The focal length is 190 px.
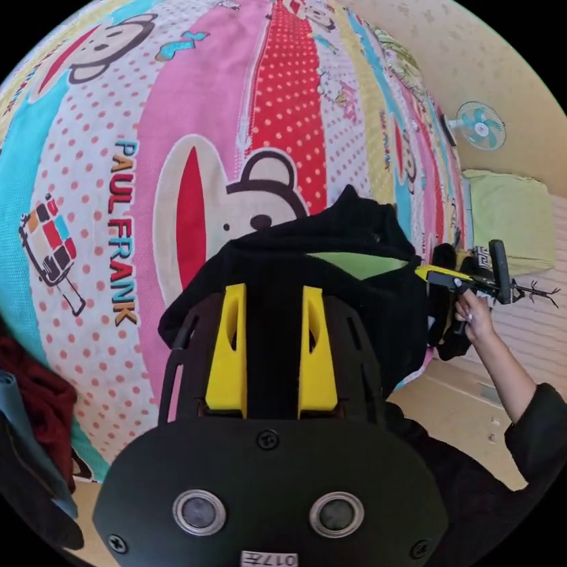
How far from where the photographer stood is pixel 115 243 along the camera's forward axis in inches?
4.73

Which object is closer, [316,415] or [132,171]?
[316,415]

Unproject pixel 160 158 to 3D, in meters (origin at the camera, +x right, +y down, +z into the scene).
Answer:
(-0.110, -0.114, 0.129)

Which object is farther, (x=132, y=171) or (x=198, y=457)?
(x=132, y=171)

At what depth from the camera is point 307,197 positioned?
0.694 feet

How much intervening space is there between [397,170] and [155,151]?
43.4 centimetres

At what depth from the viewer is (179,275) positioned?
0.156 meters

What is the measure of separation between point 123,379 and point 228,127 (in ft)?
0.887

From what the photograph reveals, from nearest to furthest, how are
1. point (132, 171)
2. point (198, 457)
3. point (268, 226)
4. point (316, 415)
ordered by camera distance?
point (198, 457) → point (316, 415) → point (132, 171) → point (268, 226)

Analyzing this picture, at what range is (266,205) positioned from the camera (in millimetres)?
190

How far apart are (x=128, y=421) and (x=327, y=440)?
0.214 meters

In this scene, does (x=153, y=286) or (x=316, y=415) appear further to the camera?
(x=153, y=286)

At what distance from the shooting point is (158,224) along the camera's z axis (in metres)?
0.141

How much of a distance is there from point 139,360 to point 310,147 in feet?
0.981

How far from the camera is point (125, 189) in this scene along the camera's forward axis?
117mm

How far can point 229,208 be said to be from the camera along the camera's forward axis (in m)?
0.173

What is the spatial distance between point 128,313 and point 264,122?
24.0 cm

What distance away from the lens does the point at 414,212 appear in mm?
401

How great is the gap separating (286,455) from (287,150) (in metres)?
0.250

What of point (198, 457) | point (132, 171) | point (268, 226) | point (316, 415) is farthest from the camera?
point (268, 226)

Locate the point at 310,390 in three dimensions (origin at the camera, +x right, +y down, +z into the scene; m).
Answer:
(0.010, 0.040, 0.065)

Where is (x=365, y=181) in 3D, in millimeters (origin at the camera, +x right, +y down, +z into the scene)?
(132, -163, 267)

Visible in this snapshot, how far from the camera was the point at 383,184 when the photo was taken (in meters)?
0.301
